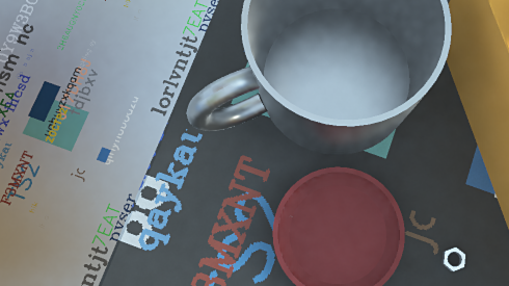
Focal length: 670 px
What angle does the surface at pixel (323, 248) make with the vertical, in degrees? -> 90 degrees
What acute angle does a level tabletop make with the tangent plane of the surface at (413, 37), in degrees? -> 88 degrees
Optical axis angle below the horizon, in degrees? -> 79 degrees
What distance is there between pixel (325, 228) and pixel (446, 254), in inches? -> 2 inches
